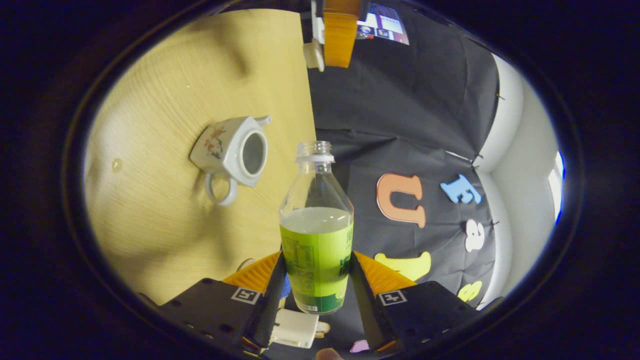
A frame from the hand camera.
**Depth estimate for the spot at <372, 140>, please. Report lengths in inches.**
Depth: 39 in.

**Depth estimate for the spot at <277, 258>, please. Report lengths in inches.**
Depth: 4 in.

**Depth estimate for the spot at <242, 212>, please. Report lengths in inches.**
Depth: 10 in.

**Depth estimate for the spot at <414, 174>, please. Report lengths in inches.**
Depth: 35 in.

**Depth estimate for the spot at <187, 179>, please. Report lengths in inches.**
Depth: 5 in.

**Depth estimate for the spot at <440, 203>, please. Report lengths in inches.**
Depth: 31 in.

